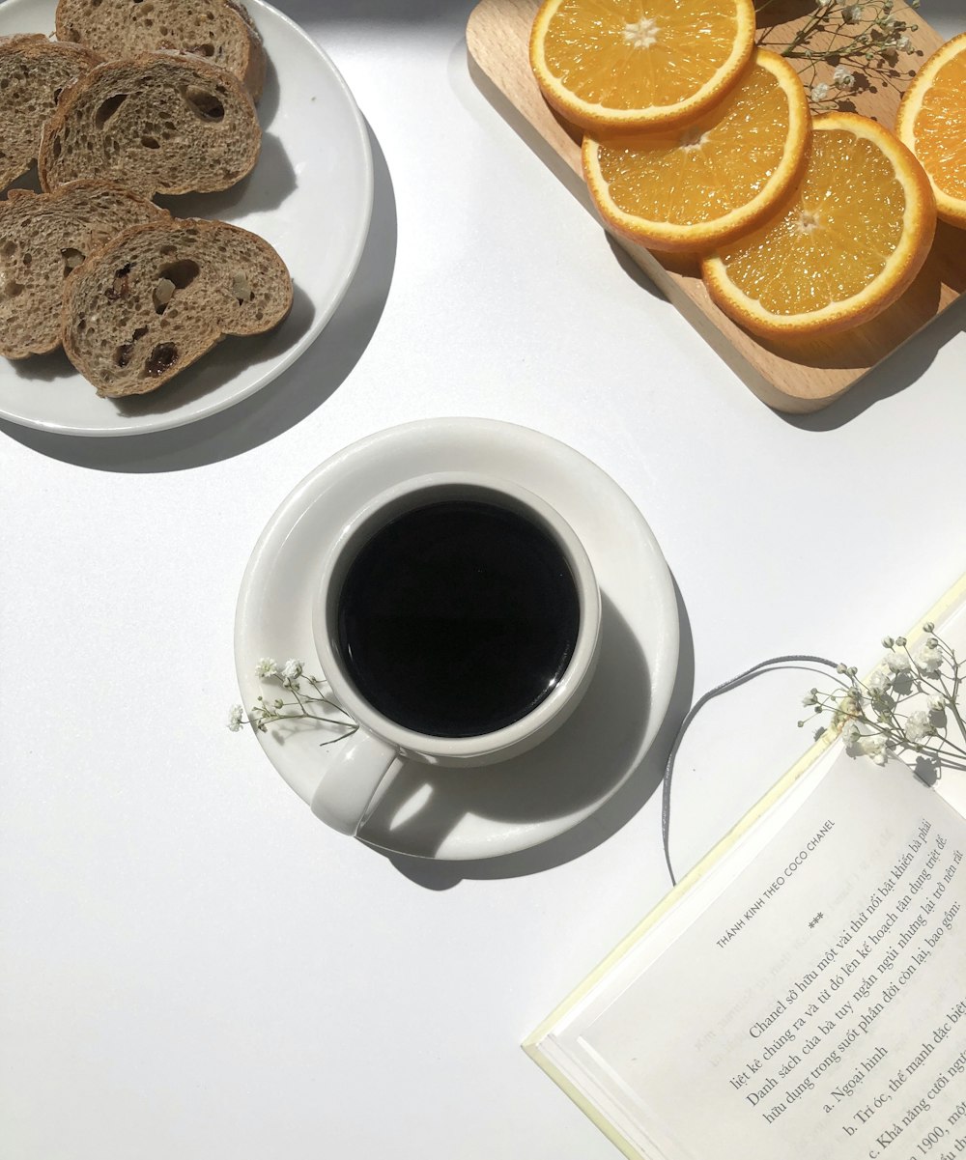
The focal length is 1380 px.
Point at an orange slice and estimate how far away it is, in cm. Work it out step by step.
Pixel: (832, 238)
Endpoints: (746, 326), (910, 155)
Span in pixels = √((910 - 746)² + (326 - 155)²) = 237 px
Real span ≈ 8.5 cm
Distance = focal length × real span / span in pixels = 1380 × 8.5 / 237 = 49.5 cm
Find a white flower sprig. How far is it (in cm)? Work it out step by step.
Pixel: (291, 707)
Endpoints: (233, 705), (356, 722)
Span in pixels = √((356 - 233)² + (722 - 705)²) = 124 px
Real span ≈ 4.1 cm
Distance = focal length × real span / span in pixels = 1380 × 4.1 / 124 = 45.6 cm
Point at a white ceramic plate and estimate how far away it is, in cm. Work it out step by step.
Pixel: (597, 719)
Endpoints: (319, 467), (611, 791)
Span in pixels = √((611 - 319)² + (791 - 467)²) = 436 px
Real span ≈ 14.4 cm
Distance = focal length × real span / span in pixels = 1380 × 14.4 / 436 = 45.6 cm
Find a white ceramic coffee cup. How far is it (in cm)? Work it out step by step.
Pixel: (385, 733)
Endpoints: (343, 831), (521, 490)
Span in pixels = √((521 - 343)² + (831 - 490)²) = 385 px
Real span ≈ 11.4 cm
Distance = focal length × real span / span in pixels = 1380 × 11.4 / 385 = 40.9 cm
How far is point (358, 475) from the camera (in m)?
0.458
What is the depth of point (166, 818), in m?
0.517
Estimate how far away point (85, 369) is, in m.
0.495
